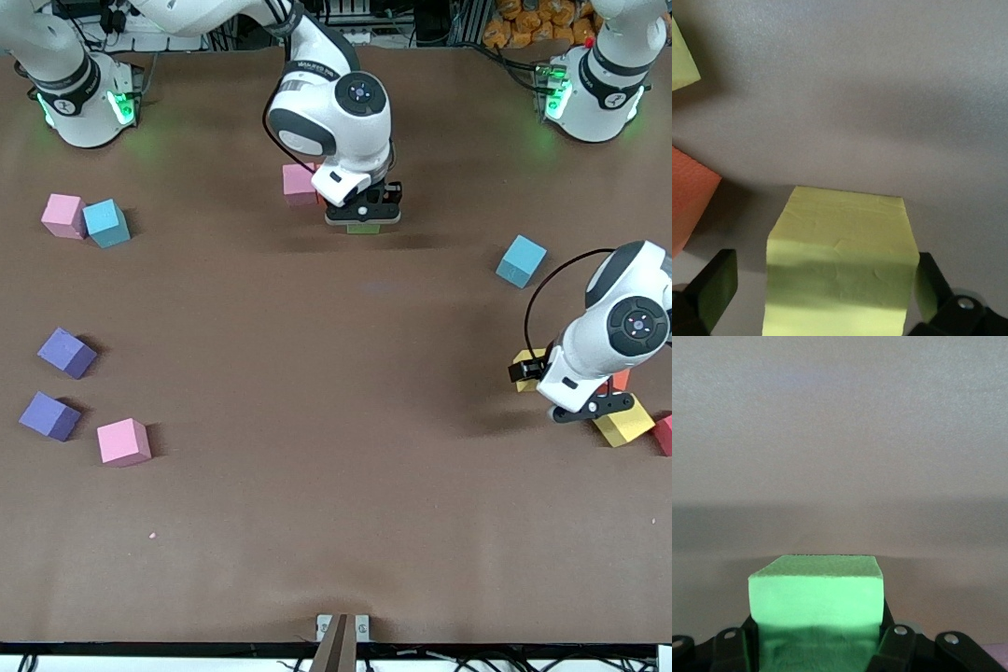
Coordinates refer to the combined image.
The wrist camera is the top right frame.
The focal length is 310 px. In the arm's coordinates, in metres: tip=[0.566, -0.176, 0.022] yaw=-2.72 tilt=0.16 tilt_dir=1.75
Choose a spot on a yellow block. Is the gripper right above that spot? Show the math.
Yellow block: at (840, 263)
Where the gripper would land: (826, 268)
Gap right in the picture: about 0.011 m
Gap up in the picture: about 0.024 m
Picture right, in the arm's axes = (cos(yaw), sin(yaw)) = (cos(-2.72), sin(-2.72)) = (-0.912, -0.409)
Picture up, in the arm's axes = (-sin(yaw), cos(yaw)) = (0.409, -0.912)
Move = gap right * picture right + gap up * picture up = 0.011 * (-0.912, -0.409) + 0.024 * (0.409, -0.912) = (0.000, -0.026) m
New position = tip + move = (0.566, -0.176) + (0.000, -0.026) = (0.566, -0.202) m
Length of the move = sqrt(0.000^2 + (-0.026)^2) = 0.026 m
Lined up (within 0.02 m)? 0.026 >= 0.02, so no
